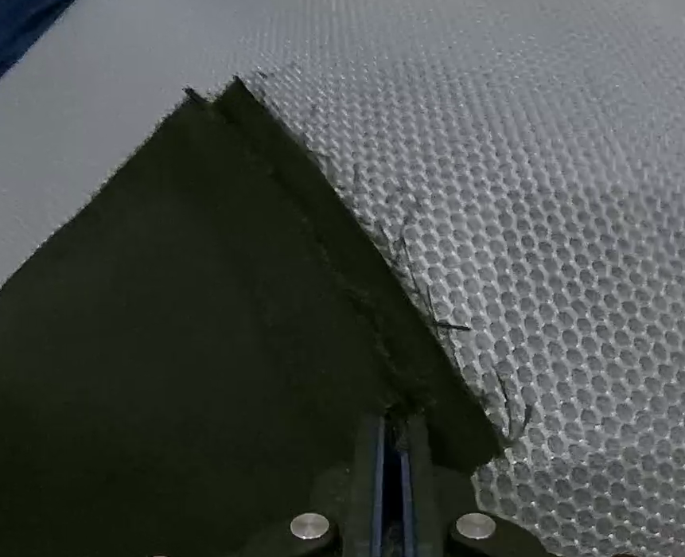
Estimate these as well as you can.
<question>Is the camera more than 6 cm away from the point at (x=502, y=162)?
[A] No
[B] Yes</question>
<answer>B</answer>
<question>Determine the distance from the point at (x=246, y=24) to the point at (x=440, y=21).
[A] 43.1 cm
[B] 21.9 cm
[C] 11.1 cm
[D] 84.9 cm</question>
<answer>C</answer>
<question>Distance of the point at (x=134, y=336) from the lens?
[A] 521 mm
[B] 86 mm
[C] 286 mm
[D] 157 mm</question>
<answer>D</answer>
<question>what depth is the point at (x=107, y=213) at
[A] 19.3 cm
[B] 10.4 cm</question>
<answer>A</answer>
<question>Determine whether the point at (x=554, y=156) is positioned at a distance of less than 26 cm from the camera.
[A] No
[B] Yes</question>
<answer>B</answer>
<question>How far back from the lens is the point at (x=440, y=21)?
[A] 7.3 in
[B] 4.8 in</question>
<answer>A</answer>
